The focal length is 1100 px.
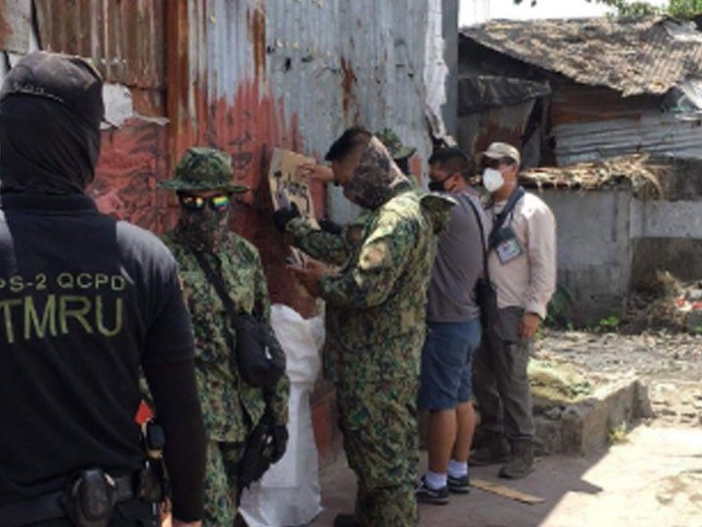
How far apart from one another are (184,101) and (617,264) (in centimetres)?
1026

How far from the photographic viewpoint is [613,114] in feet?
54.8

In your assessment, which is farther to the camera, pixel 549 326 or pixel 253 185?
pixel 549 326

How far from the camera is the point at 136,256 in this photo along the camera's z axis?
249 cm

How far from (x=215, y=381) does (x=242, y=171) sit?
5.41 ft

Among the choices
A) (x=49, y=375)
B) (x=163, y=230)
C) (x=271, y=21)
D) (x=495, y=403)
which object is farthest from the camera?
(x=495, y=403)

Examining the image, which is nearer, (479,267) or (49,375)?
(49,375)

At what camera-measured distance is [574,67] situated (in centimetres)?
1689

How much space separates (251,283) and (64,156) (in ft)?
6.57

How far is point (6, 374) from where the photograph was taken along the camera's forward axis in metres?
2.34

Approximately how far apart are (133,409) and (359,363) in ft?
9.05

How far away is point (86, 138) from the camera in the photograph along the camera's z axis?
2.48 metres

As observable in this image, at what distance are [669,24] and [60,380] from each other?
1736 cm

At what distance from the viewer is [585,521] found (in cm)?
620

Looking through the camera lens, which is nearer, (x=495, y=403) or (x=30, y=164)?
(x=30, y=164)

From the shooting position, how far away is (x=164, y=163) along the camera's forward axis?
16.0 feet

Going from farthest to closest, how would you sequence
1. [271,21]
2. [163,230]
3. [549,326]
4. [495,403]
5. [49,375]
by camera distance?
[549,326], [495,403], [271,21], [163,230], [49,375]

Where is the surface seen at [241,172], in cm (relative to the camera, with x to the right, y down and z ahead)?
(-55, -45, 553)

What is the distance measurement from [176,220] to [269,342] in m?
1.02

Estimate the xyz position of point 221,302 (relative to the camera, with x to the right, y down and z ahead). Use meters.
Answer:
(-0.49, 0.15, 4.18)

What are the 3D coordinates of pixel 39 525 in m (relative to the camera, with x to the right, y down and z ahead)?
(-0.67, 0.56, 2.38)

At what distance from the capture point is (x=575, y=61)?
1714cm

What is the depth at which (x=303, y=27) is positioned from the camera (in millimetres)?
6249
